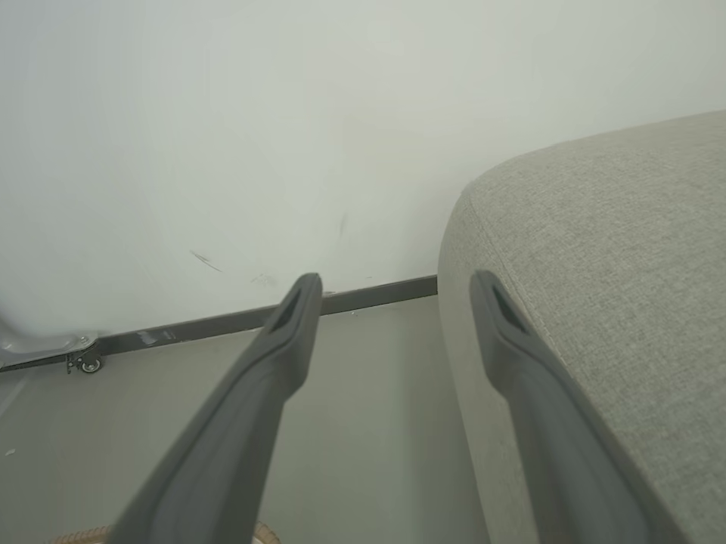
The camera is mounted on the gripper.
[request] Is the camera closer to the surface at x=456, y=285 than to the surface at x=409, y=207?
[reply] yes
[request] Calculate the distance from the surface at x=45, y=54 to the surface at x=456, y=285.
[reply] 65.3 centimetres
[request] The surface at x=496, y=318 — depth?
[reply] 9.1 centimetres
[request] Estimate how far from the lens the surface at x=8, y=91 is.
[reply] 56.8 centimetres
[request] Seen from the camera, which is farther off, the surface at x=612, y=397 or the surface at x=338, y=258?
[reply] the surface at x=338, y=258
